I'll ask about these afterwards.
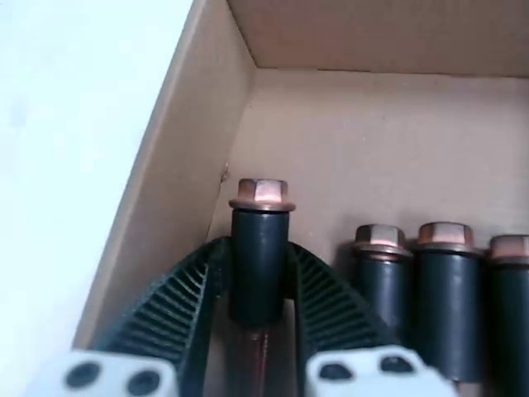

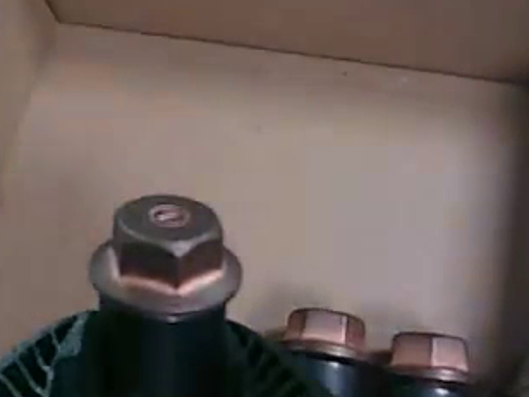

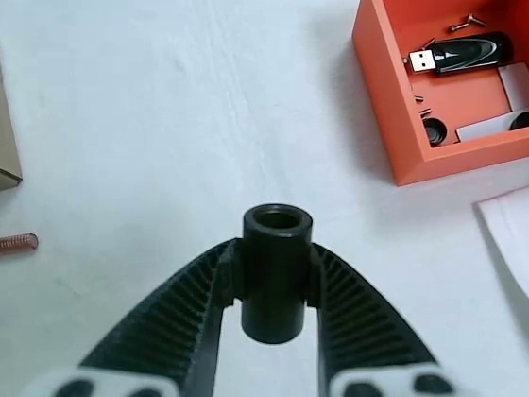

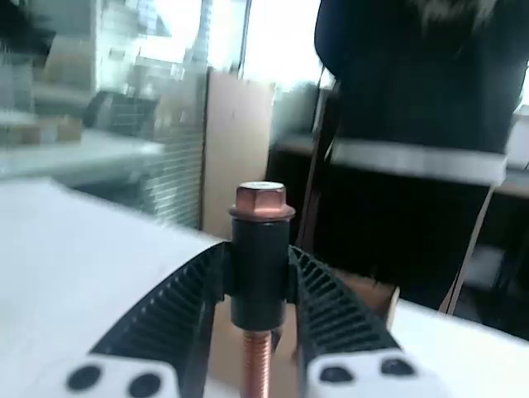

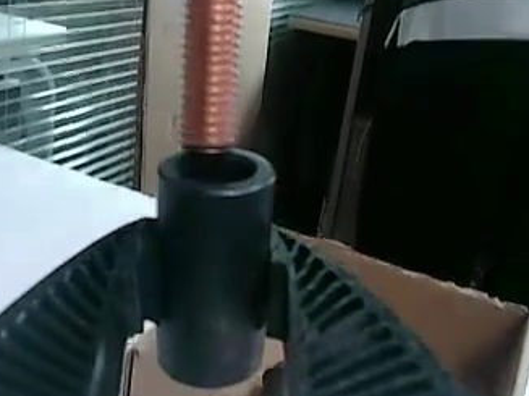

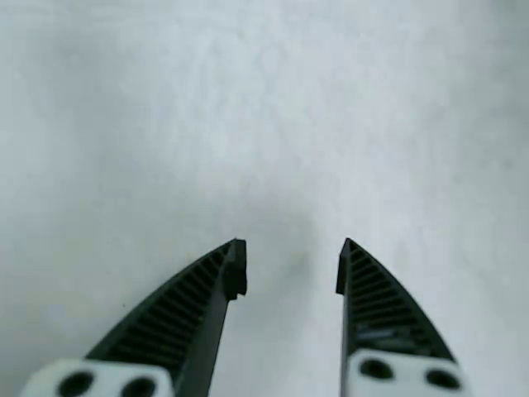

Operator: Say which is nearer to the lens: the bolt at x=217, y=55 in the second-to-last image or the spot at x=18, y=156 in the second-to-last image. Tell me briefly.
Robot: Closer: the bolt at x=217, y=55 in the second-to-last image
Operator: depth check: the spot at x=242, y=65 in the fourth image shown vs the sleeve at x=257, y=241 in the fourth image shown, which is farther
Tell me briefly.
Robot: The spot at x=242, y=65 in the fourth image shown is farther.
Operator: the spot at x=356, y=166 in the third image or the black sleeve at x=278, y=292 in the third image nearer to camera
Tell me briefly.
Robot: The nearer one is the black sleeve at x=278, y=292 in the third image.
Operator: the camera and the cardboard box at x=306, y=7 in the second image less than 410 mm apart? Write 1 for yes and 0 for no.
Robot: 1
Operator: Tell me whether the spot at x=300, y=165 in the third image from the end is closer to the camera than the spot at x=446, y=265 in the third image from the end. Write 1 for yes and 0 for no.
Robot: 0
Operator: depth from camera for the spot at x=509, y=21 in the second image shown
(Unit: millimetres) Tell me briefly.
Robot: Looks like 175 mm.
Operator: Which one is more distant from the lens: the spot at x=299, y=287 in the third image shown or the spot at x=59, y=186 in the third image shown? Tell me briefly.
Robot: The spot at x=59, y=186 in the third image shown is the more distant one.
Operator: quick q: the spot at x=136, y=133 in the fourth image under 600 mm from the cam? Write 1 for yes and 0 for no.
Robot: 0
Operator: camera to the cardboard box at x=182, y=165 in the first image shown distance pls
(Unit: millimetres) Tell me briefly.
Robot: The cardboard box at x=182, y=165 in the first image shown sits about 156 mm away.
